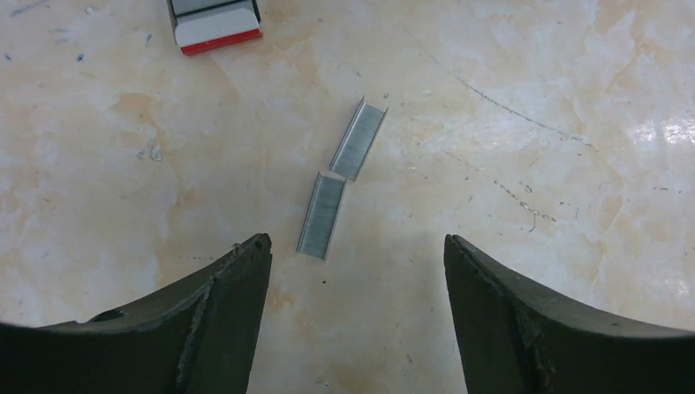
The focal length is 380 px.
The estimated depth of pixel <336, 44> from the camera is 18.5cm.
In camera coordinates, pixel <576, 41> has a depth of 18.2cm.
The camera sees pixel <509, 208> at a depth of 17.0cm.
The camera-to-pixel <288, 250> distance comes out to 17.0cm.
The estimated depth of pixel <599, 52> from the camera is 18.0cm.
